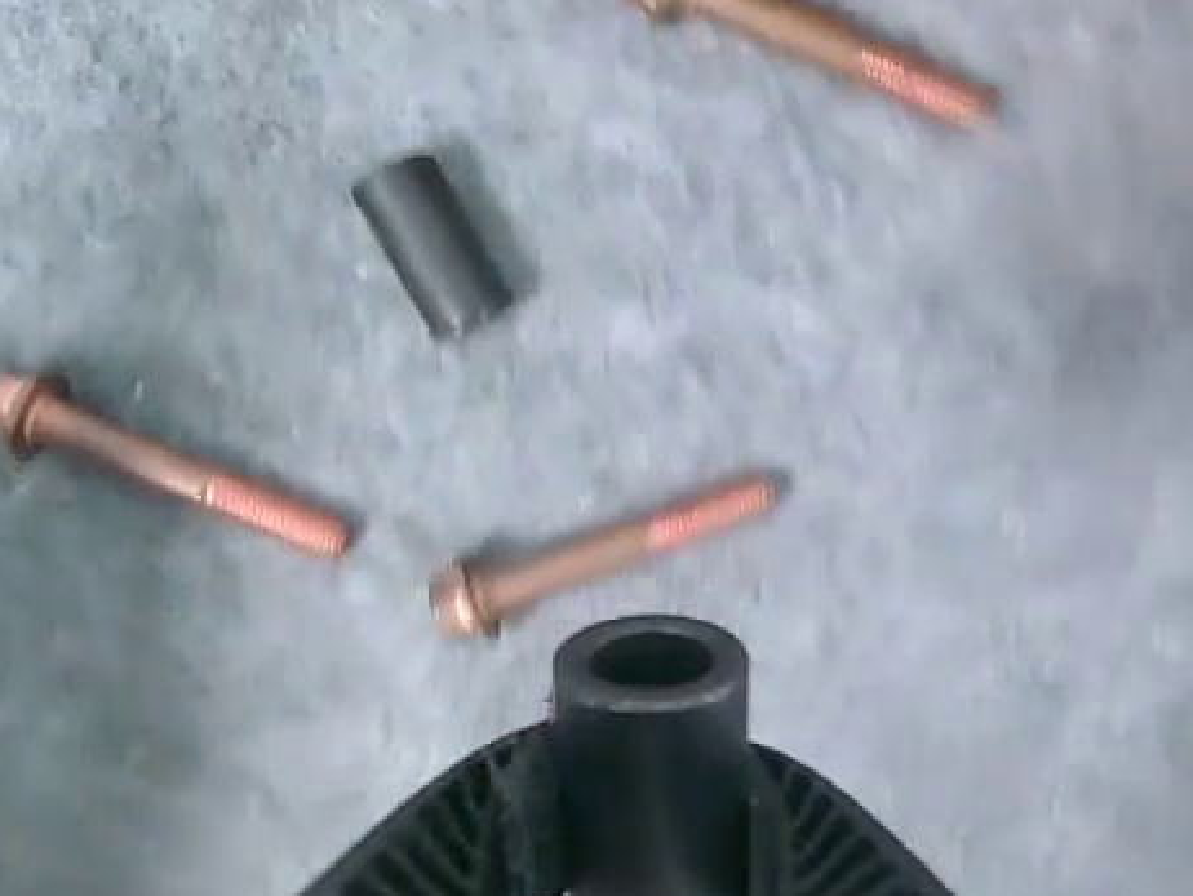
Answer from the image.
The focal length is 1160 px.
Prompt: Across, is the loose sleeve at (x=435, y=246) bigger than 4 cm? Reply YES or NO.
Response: NO

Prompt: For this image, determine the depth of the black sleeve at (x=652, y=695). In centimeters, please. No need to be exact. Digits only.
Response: 11

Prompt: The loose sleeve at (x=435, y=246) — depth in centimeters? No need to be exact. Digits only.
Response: 22

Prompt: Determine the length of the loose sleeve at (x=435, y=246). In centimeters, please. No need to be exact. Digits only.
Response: 3

